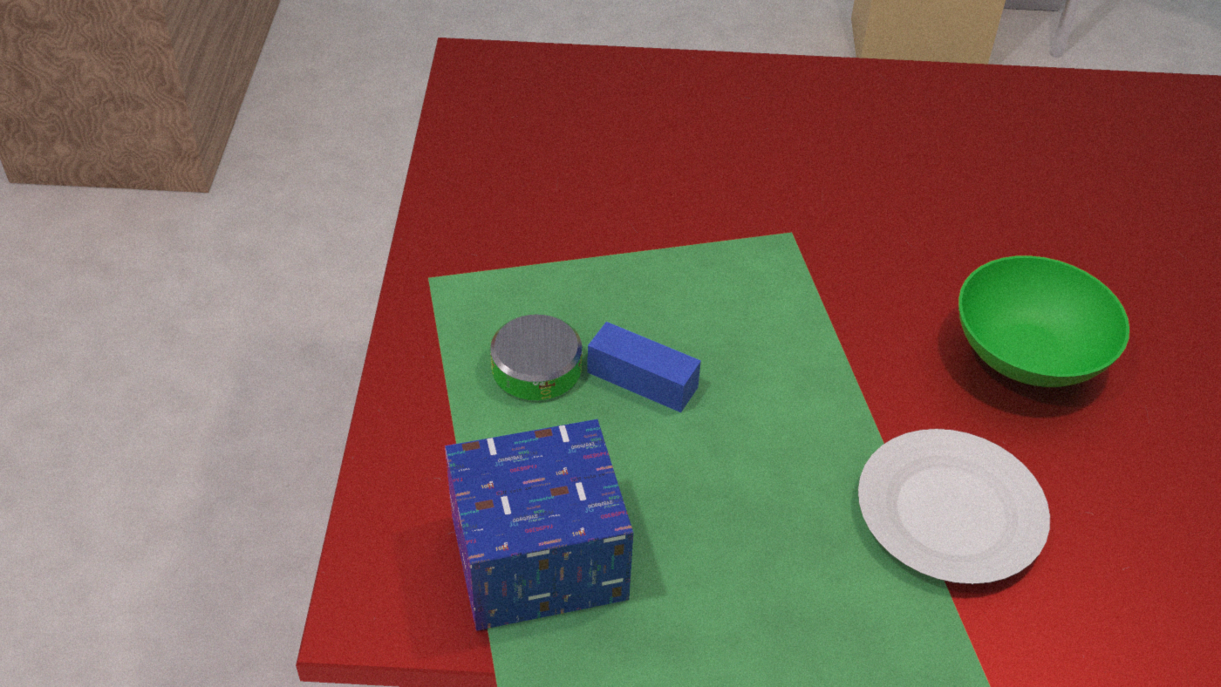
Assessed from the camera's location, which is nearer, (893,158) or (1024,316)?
(1024,316)

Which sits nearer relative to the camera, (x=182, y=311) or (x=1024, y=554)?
(x=1024, y=554)

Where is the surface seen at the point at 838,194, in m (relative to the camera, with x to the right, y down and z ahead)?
(0.246, -0.160, 1.479)

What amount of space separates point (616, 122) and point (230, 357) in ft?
3.307

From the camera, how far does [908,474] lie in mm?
1214

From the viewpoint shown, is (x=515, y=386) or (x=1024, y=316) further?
(x=1024, y=316)

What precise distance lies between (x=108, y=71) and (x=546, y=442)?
5.209ft

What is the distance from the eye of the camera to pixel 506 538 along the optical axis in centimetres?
104.8

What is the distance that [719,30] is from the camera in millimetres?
2961

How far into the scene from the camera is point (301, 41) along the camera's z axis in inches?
113.98

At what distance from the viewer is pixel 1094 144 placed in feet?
5.083

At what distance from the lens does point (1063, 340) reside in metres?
1.333

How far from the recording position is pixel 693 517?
118.4 centimetres

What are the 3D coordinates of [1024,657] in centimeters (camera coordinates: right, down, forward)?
(33.2, 25.2, 110.0)

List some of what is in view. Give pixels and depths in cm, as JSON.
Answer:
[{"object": "bowl", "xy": [1042, 321], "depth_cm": 135.0}, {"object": "block", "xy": [644, 366], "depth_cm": 125.0}]

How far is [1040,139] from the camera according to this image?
155.2cm

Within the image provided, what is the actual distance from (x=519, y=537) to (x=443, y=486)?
0.172 m

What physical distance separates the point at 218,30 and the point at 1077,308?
179.3cm
